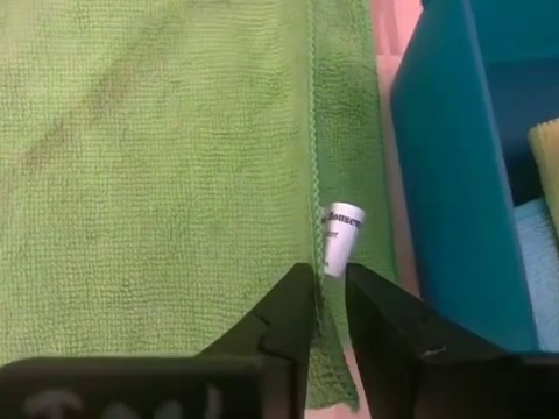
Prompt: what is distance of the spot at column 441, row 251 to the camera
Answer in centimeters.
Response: 11.6

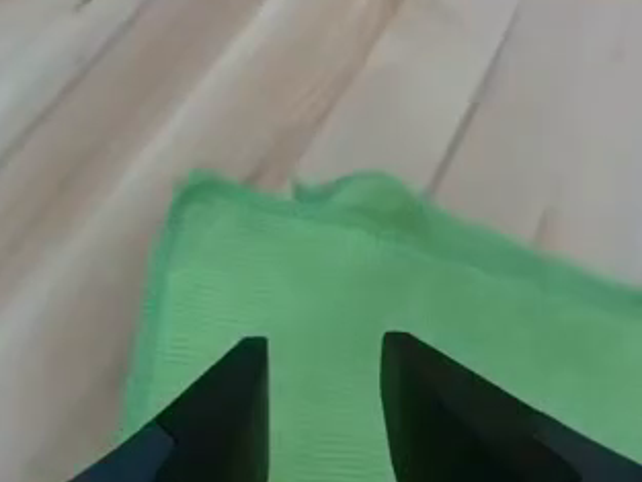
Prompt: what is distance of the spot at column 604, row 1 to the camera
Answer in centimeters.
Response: 32.3

